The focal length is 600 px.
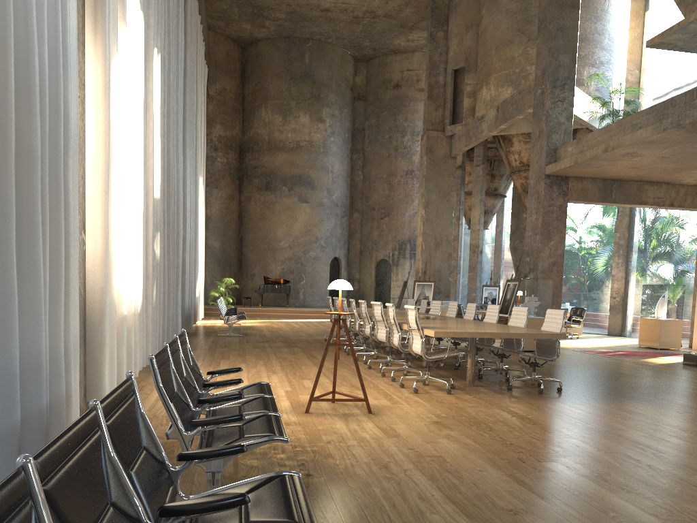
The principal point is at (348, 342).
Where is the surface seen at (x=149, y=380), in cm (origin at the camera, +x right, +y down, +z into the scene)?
(-245, 47, 736)

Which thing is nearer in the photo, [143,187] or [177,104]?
[143,187]

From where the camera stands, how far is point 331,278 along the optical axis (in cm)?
2687

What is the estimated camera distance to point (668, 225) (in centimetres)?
3675

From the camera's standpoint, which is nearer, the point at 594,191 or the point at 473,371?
the point at 473,371

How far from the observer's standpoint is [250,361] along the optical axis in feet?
31.3

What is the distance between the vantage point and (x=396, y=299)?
2695cm

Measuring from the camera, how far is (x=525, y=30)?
53.3 feet

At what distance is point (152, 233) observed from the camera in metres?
8.14

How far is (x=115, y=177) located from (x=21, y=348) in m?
2.78

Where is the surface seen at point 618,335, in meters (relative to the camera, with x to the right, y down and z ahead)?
(8.40, -0.22, 18.63)

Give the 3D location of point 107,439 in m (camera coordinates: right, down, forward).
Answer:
(-0.72, 0.29, 1.79)

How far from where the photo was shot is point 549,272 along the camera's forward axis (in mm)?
13455

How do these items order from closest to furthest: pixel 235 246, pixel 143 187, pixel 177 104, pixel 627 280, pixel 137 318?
pixel 137 318, pixel 143 187, pixel 177 104, pixel 235 246, pixel 627 280

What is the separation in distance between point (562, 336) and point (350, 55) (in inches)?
923

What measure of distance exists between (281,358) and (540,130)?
26.7 feet

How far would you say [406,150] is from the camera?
26.3 metres

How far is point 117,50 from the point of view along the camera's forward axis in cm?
565

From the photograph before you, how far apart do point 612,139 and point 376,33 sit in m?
16.2

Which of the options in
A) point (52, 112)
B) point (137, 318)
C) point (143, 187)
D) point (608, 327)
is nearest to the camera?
point (52, 112)

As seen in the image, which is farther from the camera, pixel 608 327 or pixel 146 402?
pixel 608 327

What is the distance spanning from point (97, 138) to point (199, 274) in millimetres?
12890

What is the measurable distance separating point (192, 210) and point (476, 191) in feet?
30.6
